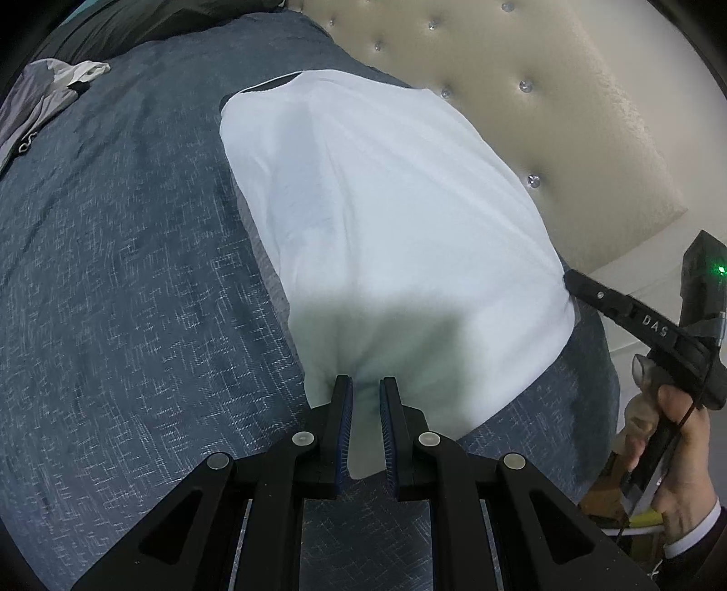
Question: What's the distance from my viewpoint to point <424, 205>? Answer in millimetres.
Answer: Roughly 156 mm

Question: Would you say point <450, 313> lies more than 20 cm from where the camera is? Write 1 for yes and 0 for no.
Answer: 0

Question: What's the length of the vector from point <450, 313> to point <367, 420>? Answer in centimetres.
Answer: Roughly 6.5 cm

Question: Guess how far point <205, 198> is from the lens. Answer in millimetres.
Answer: Roughly 204 mm

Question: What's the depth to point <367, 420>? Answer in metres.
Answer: Roughly 0.118 m

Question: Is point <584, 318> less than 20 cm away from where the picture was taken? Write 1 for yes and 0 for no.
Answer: 0

